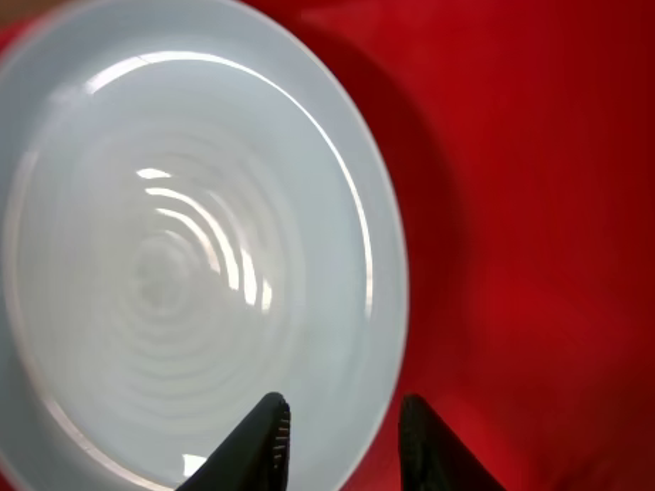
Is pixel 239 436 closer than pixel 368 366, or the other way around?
pixel 239 436

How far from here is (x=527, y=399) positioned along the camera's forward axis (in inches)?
5.05

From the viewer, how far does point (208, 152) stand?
0.160m

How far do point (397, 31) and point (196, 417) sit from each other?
0.146 meters

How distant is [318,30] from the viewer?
146 mm

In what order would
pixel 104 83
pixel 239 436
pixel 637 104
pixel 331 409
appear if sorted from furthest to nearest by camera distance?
pixel 104 83 → pixel 331 409 → pixel 637 104 → pixel 239 436

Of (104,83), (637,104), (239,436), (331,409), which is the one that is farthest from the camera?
(104,83)

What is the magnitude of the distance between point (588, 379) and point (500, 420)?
2.7 cm

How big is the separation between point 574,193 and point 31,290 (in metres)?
0.201

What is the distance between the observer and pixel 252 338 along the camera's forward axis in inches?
6.18

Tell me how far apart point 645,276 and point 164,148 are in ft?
0.514

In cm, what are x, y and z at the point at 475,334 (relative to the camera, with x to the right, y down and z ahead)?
(4.3, 2.6, 13.3)

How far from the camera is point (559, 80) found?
0.123m

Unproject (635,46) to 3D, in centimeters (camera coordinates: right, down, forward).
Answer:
(8.1, -5.2, 11.7)

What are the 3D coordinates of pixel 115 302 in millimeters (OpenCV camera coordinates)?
(-80, 22, 176)

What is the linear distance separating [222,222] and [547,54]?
0.368 feet

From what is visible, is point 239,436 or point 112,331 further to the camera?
point 112,331

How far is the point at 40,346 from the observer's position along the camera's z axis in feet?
0.618

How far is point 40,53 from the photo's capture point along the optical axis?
6.58 inches

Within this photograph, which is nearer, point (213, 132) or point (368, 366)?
point (368, 366)

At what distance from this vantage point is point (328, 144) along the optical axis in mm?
139

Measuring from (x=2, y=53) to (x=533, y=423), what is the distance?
0.748ft

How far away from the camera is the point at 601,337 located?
0.399 feet
